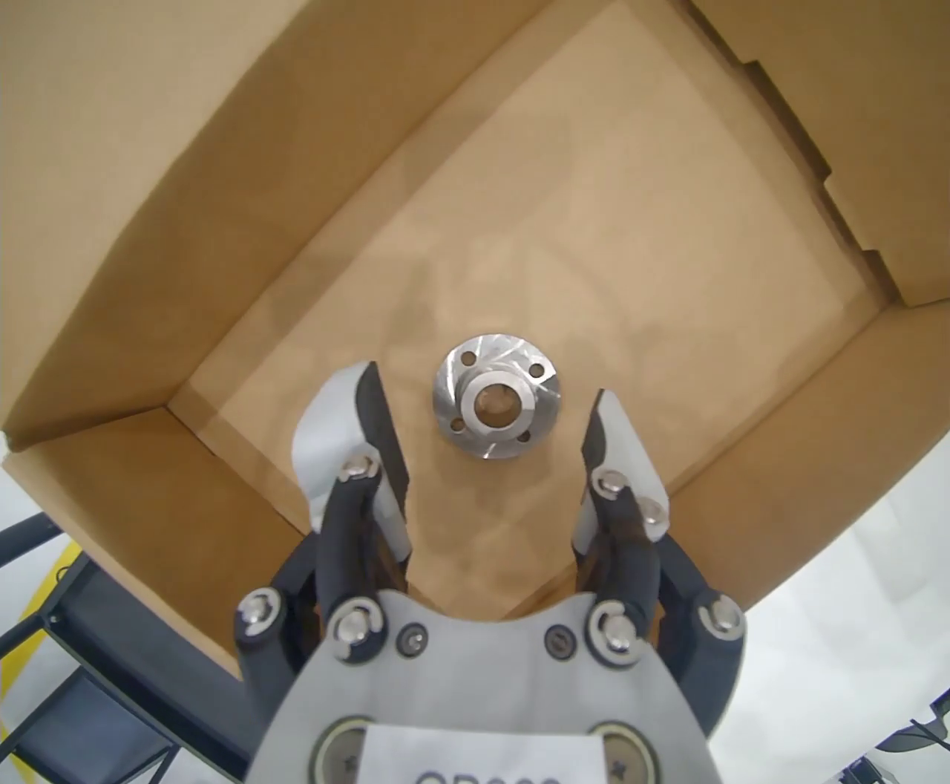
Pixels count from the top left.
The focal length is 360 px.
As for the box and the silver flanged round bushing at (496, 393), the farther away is the silver flanged round bushing.
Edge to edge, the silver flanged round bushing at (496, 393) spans 2.2 inches.
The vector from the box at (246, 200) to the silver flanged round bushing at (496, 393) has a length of 4.5 inches.
